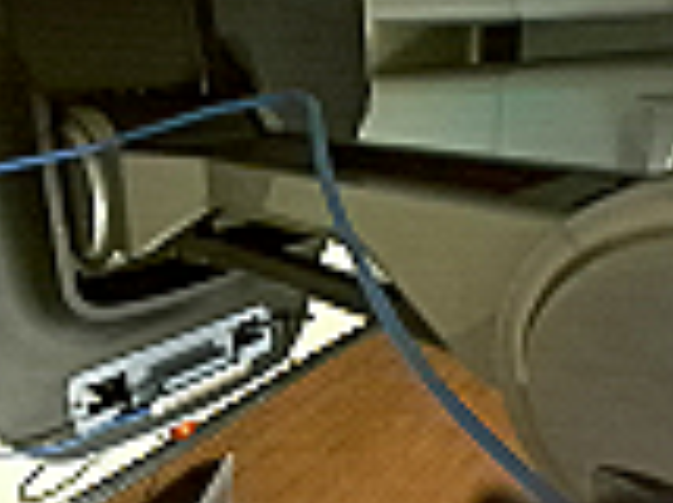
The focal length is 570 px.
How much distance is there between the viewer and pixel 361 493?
146.9cm

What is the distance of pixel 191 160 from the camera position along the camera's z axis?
33.8 centimetres

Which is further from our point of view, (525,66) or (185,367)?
(525,66)

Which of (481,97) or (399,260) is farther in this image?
(481,97)

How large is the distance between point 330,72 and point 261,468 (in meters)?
0.839

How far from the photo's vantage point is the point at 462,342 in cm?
21.6

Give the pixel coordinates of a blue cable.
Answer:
(336, 210)

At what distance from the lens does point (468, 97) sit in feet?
3.040

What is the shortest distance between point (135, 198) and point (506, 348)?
0.891 feet

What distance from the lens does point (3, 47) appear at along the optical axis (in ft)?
1.298

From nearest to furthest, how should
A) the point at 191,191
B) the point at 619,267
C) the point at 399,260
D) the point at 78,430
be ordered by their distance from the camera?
the point at 619,267 → the point at 399,260 → the point at 191,191 → the point at 78,430

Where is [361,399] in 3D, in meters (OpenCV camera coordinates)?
(0.058, 0.353, 1.375)

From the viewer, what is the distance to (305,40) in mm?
633

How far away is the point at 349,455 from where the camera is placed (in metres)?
1.388

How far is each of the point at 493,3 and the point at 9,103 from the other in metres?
0.718

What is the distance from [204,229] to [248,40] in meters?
0.296

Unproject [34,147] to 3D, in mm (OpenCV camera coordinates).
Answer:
(-225, -77, 412)

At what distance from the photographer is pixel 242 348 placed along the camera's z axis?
1.943 ft
